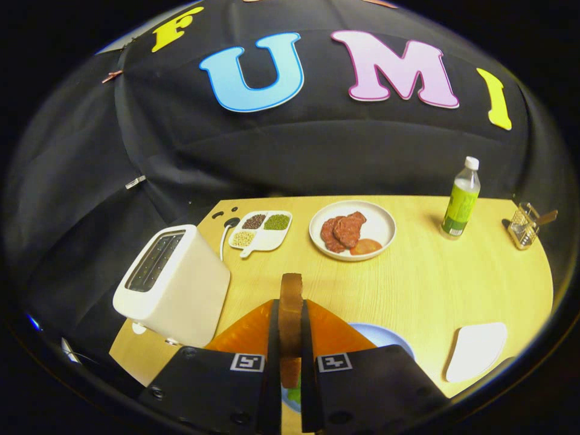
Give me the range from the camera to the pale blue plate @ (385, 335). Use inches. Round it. Approximately 8 inches.
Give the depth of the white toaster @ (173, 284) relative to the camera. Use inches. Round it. Approximately 9 inches.
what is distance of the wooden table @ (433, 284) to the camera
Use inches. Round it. Approximately 11 inches.
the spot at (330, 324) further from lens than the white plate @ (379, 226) No.
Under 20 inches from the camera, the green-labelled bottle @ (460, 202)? Yes.
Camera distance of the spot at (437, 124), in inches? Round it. Approximately 16 inches.
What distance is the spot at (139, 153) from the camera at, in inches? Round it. Approximately 27 inches.
